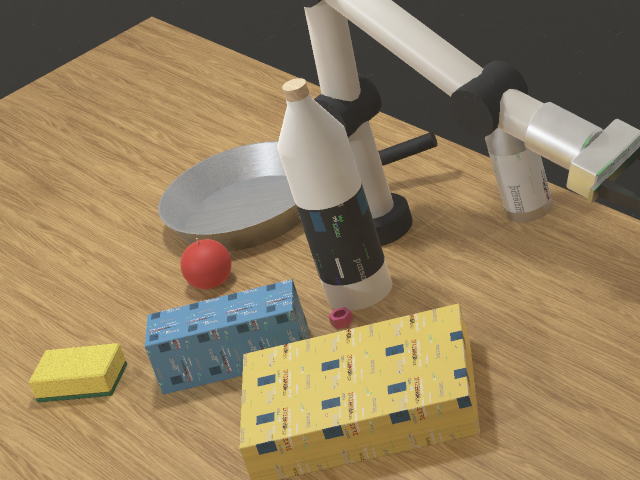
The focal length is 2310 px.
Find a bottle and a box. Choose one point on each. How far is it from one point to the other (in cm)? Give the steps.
Bottle: at (519, 178), depth ~ 299.5 cm
Box: at (358, 395), depth ~ 269.4 cm
Gap in the image plane ~ 33.7 cm
Depth gap = 299.5 - 269.4 = 30.1 cm
Total distance = sqrt(gap in the image plane**2 + depth gap**2) = sqrt(33.7**2 + 30.1**2) = 45.2 cm
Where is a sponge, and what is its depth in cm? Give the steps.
Location: (78, 373)
Edge pixels: (31, 377), (124, 368)
Apparent size = sqrt((124 - 31)**2 + (377 - 368)**2) = 93 px
Physical size ~ 11.9 cm
Depth = focal length * physical size / apparent size = 2310 * 11.9 / 93 = 295.6 cm
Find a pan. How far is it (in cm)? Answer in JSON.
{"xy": [246, 194], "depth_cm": 329.4}
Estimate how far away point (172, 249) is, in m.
3.226
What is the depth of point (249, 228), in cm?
313.0
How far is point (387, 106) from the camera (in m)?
4.891
